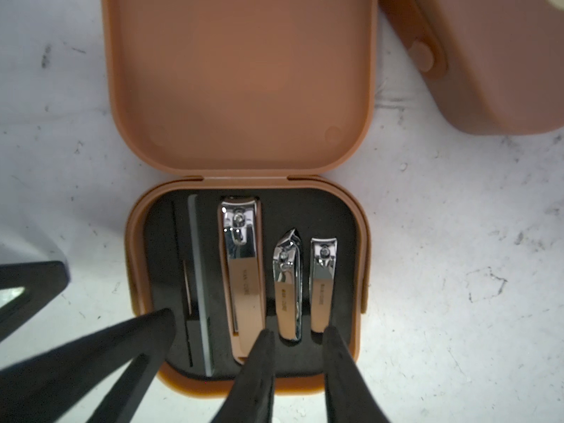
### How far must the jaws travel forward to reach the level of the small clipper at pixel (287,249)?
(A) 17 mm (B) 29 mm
B

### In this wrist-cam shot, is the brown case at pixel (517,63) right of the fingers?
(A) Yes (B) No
A

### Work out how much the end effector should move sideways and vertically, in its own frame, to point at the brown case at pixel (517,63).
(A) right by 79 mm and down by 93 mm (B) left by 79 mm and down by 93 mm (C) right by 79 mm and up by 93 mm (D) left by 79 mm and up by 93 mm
C

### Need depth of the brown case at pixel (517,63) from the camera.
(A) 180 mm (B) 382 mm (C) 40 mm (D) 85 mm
D

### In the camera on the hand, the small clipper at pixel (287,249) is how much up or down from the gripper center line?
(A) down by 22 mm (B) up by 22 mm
B

